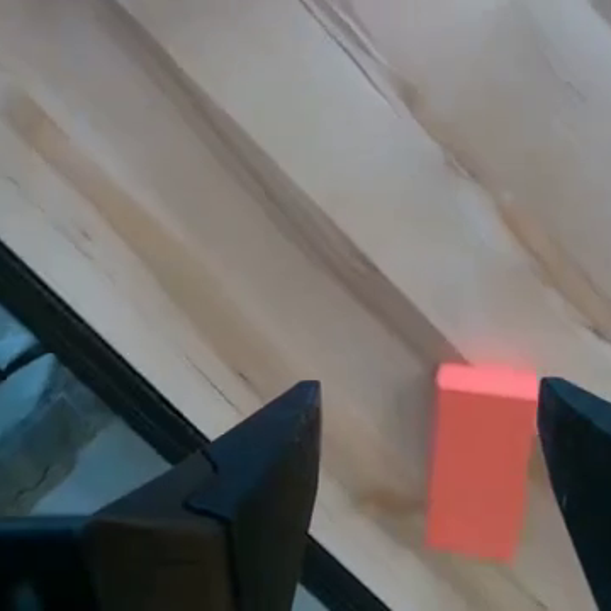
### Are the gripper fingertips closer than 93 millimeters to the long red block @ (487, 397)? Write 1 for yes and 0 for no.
1

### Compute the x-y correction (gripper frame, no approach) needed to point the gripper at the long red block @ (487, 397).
right by 20 millimeters, down by 26 millimeters

